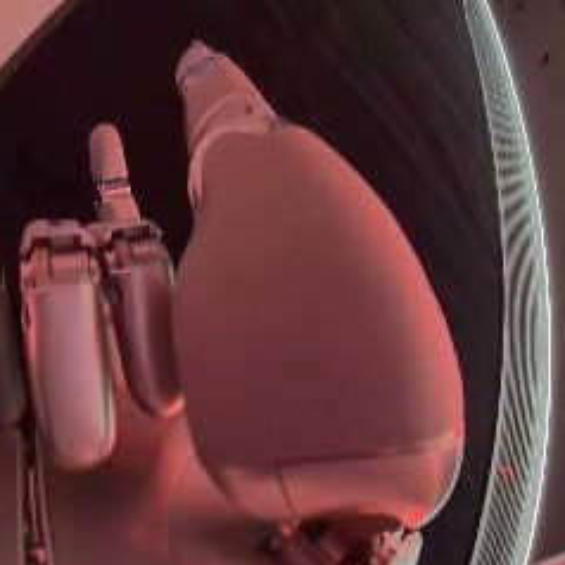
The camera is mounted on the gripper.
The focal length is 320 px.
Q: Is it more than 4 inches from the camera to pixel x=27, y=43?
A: yes
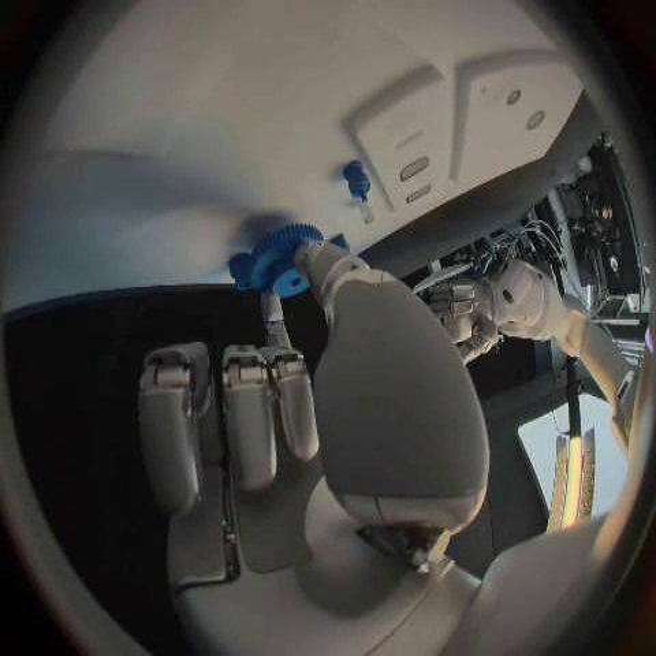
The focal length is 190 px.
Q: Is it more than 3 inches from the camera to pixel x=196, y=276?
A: yes
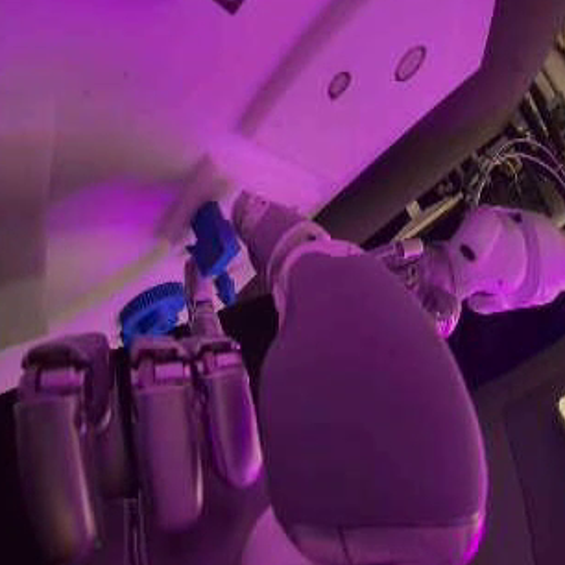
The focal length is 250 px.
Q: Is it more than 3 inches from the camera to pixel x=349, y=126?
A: yes
